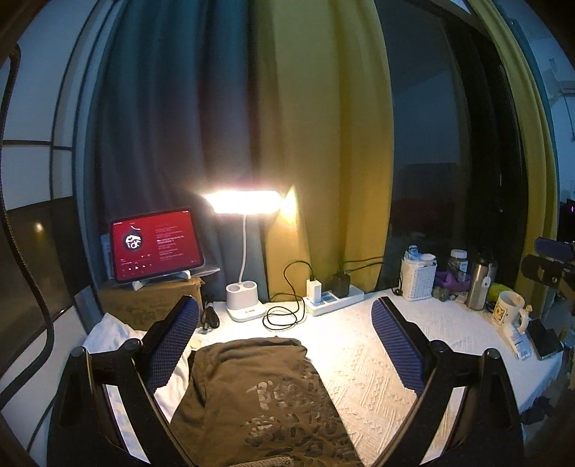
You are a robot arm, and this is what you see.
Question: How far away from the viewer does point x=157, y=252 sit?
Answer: Point x=157, y=252 sits about 48.3cm away.

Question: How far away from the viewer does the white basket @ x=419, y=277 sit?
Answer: The white basket @ x=419, y=277 sits about 57.4cm away.

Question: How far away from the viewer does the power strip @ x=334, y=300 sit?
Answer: The power strip @ x=334, y=300 sits about 61.3cm away.

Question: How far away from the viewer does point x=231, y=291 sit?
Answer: Point x=231, y=291 sits about 58.0cm away.

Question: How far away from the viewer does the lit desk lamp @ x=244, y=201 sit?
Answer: The lit desk lamp @ x=244, y=201 sits about 48.9cm away.

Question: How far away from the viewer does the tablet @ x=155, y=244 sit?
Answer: The tablet @ x=155, y=244 sits about 48.7cm away.

